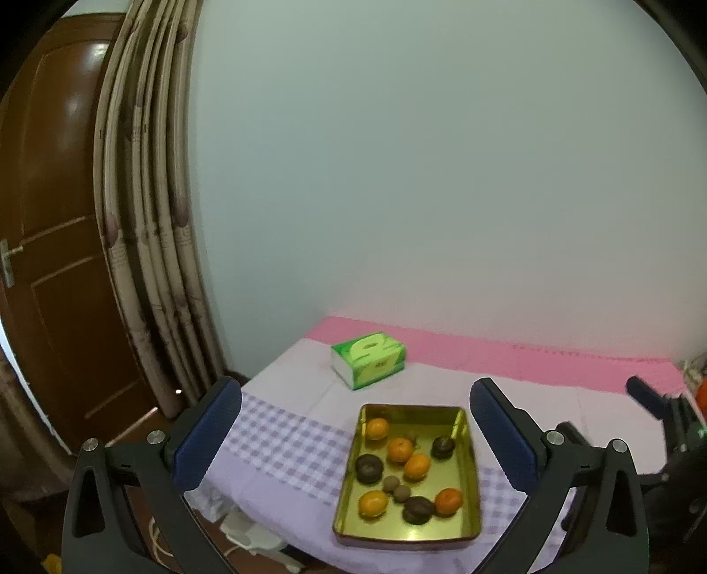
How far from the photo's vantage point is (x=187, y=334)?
1.038 metres

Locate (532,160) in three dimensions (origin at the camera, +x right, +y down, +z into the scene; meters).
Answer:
(0.405, -0.318, 0.463)

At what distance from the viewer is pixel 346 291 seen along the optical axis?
31.52 inches

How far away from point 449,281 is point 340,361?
0.337m

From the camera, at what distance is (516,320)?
0.614 meters

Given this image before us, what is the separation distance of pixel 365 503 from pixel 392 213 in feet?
2.026

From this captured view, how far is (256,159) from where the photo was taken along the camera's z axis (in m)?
0.764

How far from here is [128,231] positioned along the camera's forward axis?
758mm

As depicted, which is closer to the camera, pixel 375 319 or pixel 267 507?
pixel 267 507

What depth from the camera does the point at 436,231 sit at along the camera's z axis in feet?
2.061

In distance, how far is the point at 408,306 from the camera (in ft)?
2.407

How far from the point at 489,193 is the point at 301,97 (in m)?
0.590

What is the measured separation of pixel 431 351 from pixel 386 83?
69.8cm

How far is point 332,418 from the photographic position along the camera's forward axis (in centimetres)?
45.8

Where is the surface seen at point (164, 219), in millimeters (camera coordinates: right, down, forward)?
(-771, -322, 868)

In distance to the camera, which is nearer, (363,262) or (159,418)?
(363,262)

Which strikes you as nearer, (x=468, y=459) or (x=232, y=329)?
(x=468, y=459)

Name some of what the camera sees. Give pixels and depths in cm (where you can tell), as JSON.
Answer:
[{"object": "green tissue box", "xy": [369, 360], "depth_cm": 53.0}, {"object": "white power strip", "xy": [248, 530]}, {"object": "gold metal tray", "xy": [472, 459], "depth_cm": 30.8}, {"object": "brown door", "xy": [58, 221]}]
